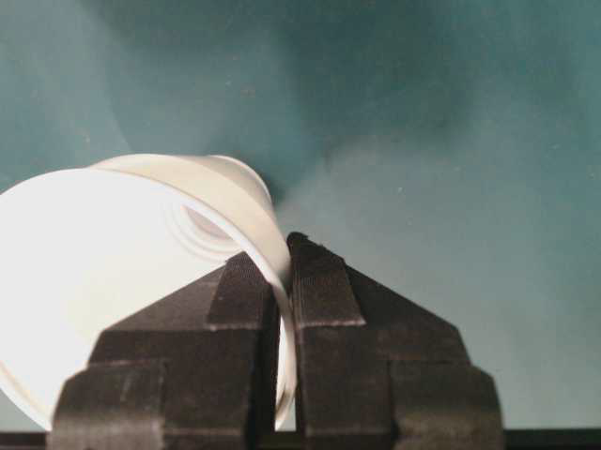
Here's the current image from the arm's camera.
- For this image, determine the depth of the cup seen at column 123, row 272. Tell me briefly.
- 15.8 cm.
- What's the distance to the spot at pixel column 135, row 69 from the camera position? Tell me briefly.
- Maybe 18.8 cm.
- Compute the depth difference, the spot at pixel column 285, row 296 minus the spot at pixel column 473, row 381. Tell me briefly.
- My estimate is 3.4 cm.
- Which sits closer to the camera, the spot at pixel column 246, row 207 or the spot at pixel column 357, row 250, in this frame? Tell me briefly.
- The spot at pixel column 246, row 207, it seems.
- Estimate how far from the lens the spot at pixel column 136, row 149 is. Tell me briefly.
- 19.7 cm.
